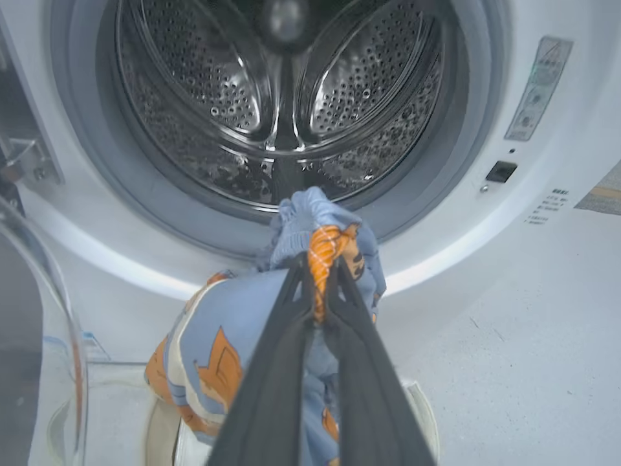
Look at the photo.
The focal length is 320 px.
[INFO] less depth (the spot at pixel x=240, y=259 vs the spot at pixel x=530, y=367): spot at pixel x=240, y=259
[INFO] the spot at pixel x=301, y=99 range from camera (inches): 22.2
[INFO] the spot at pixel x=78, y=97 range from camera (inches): 8.5
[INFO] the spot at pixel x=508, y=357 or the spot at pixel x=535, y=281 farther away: spot at pixel x=535, y=281
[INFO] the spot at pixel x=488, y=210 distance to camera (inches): 12.8
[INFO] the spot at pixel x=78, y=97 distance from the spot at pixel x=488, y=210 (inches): 14.6
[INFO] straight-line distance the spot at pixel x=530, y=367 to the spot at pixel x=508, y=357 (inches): 2.1
